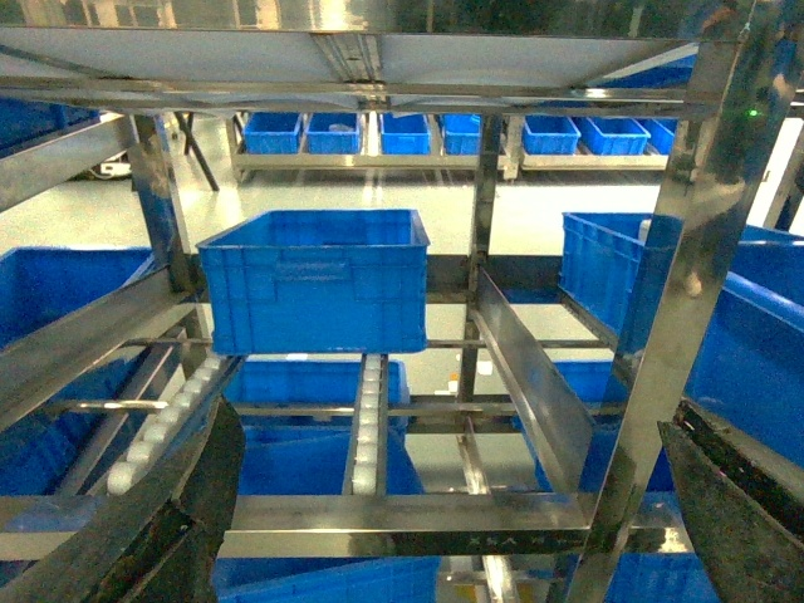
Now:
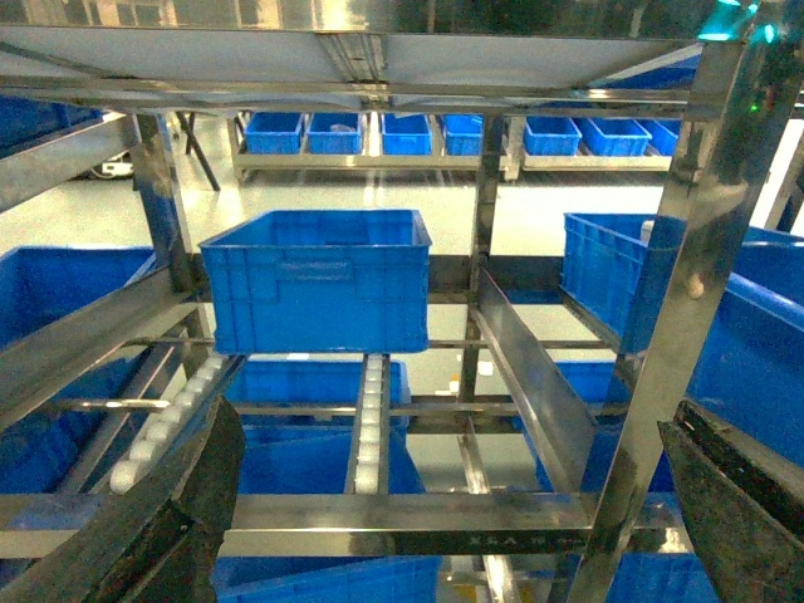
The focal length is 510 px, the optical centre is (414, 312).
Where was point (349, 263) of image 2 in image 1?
[347, 263]
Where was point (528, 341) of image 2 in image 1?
[526, 340]
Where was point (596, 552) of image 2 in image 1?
[594, 551]
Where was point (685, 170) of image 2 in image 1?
[682, 168]
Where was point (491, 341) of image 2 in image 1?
[490, 340]
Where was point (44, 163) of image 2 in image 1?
[42, 164]
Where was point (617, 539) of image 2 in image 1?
[615, 539]
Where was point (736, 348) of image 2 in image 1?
[734, 347]
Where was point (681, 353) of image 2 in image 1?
[679, 353]
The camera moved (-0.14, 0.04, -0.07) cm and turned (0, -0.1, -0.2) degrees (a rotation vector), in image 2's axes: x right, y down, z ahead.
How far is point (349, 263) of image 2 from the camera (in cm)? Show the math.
Match in image 1: (347, 263)
Lens distortion: small
Corrected for the turn = (347, 263) rotated by (0, 0.1, 0.2) degrees = (348, 263)
Parallax in x = 348 - 349 = -1 px, too small to triangulate
Depth ~ 69.5 cm
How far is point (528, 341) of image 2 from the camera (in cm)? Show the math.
Match in image 1: (526, 340)
Lens distortion: small
Corrected for the turn = (526, 340) rotated by (0, 0.1, 0.2) degrees = (527, 340)
Parallax in x = 527 - 528 = -1 px, too small to triangulate
Depth ~ 70.1 cm
